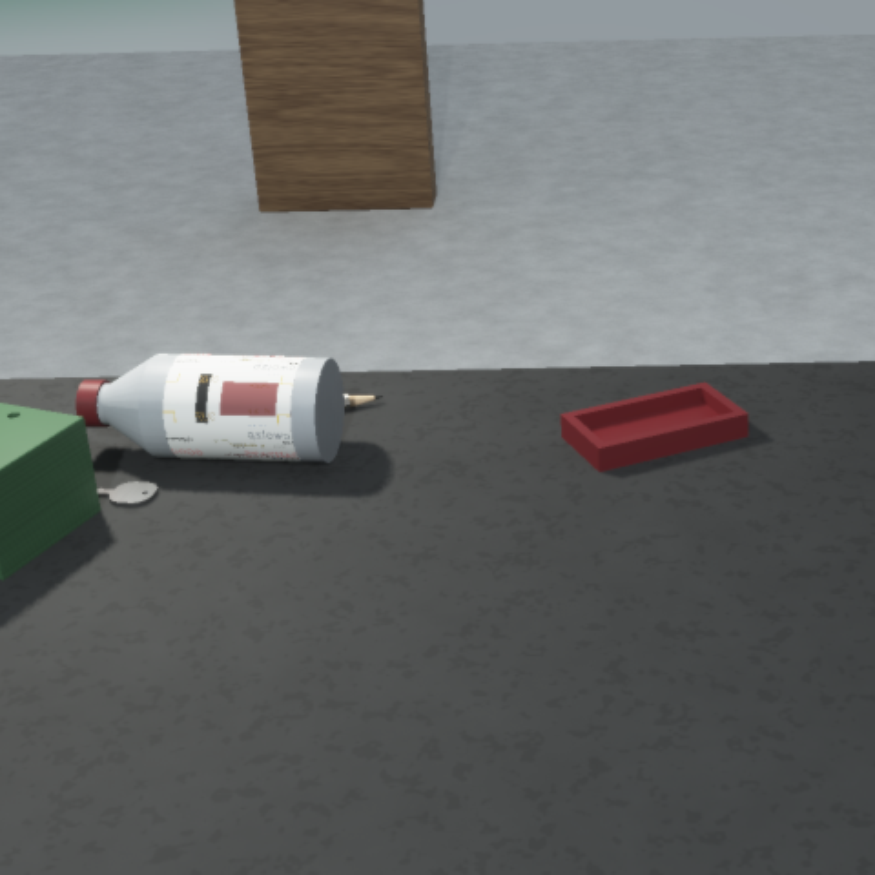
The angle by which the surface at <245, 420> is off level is 78°.
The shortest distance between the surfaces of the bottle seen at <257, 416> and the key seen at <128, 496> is 0.9 inches.
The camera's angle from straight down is 64°.
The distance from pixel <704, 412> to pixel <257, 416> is 11.2 inches.
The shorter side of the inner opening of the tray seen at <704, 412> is 1.7 inches.
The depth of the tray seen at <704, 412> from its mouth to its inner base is 0.4 inches.
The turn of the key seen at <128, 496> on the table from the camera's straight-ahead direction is 73°.
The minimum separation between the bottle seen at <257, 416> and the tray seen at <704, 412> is 5.5 inches.
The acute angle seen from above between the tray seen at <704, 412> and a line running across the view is 20°.
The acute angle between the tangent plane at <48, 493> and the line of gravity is 0°.
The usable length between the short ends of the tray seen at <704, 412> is 3.6 inches.
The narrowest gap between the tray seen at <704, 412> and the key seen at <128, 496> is 9.9 inches.
